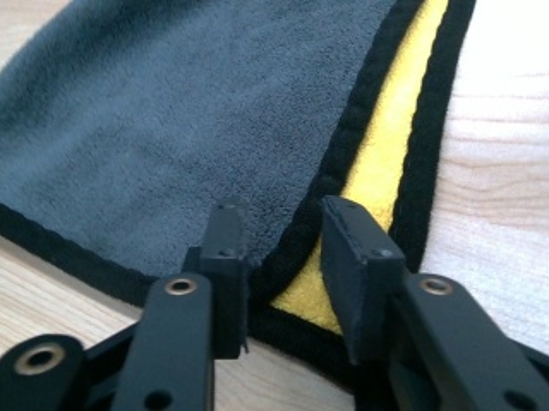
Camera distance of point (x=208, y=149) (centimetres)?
12.8 centimetres.
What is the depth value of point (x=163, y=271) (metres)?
It's about 0.100 metres away.
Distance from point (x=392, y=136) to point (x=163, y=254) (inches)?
Estimated: 3.4 inches.
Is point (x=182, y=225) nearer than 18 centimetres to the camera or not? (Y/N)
Y
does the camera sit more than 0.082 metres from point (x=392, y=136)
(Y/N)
Y
